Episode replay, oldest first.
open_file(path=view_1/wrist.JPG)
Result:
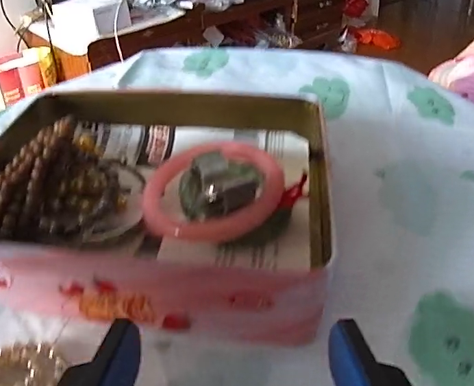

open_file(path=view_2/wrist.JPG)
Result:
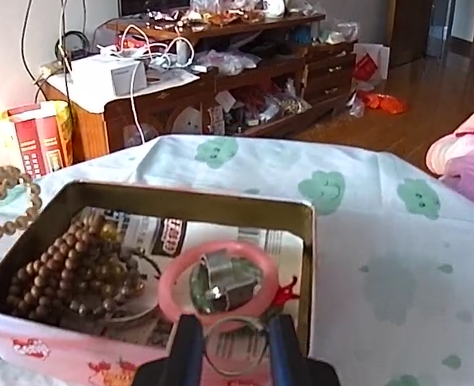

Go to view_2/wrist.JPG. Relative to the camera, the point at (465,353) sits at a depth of 232 mm.
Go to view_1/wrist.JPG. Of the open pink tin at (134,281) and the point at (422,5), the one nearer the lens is the open pink tin at (134,281).
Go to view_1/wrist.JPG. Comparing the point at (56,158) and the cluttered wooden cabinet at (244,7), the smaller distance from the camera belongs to the point at (56,158).
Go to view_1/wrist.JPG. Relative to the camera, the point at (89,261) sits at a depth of 154 mm.
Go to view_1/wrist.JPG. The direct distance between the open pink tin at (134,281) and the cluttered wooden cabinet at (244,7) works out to 1507 mm.
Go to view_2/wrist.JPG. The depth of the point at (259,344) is 243 mm.
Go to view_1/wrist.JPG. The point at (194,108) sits 276 mm from the camera.
